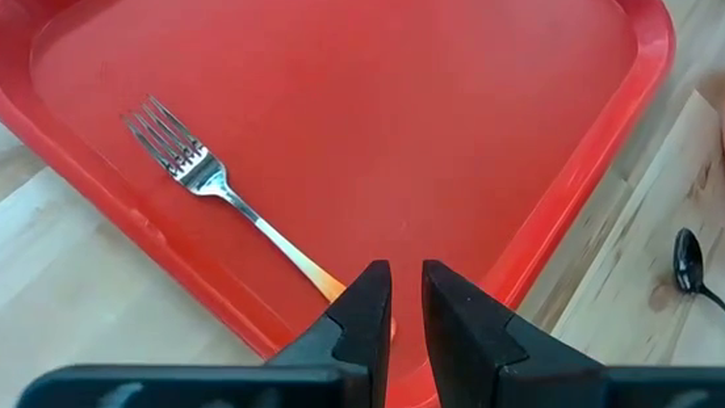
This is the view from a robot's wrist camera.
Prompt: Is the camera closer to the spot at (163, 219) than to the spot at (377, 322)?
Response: No

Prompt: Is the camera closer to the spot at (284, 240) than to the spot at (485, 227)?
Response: Yes

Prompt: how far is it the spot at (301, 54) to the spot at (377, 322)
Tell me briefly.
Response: Close to 10.3 inches.

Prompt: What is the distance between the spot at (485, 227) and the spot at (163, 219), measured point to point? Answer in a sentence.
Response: The distance is about 8.4 inches.

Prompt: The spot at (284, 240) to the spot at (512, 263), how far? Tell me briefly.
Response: Around 6.2 inches.

